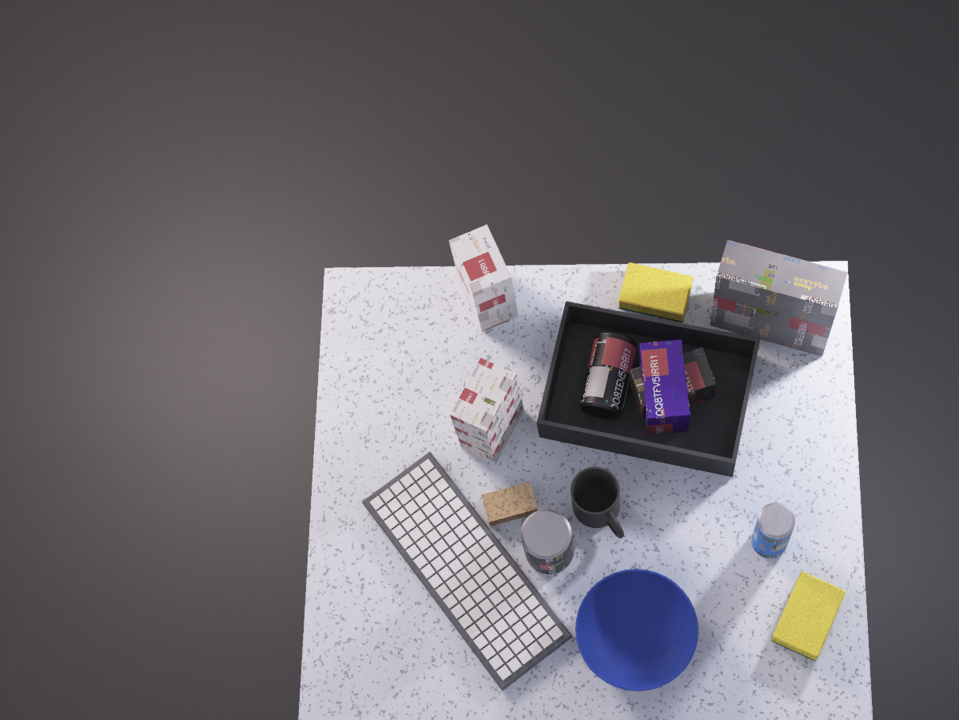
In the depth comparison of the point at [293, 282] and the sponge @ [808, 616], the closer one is the sponge @ [808, 616].
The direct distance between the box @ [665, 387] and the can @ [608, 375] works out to 0.09 metres.
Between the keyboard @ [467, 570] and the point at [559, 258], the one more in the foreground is the keyboard @ [467, 570].
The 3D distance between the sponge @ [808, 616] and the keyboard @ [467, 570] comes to 0.50 metres.
